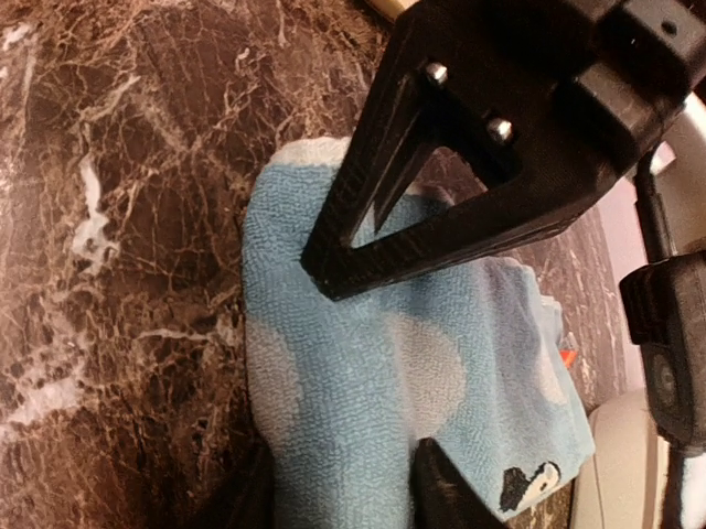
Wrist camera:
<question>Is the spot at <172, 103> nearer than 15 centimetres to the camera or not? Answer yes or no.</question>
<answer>yes</answer>
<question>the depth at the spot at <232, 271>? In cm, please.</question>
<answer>The camera is 10.6 centimetres from the spot at <232, 271>.</answer>
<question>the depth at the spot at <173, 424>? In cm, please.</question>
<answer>8.3 centimetres or so.</answer>
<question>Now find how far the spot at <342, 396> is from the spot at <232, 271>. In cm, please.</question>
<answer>It comes to 4.7 centimetres.</answer>
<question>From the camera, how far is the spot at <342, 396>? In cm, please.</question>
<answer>Estimated at 9.2 centimetres.</answer>
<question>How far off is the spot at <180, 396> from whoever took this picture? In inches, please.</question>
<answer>It's roughly 3.4 inches from the lens.</answer>
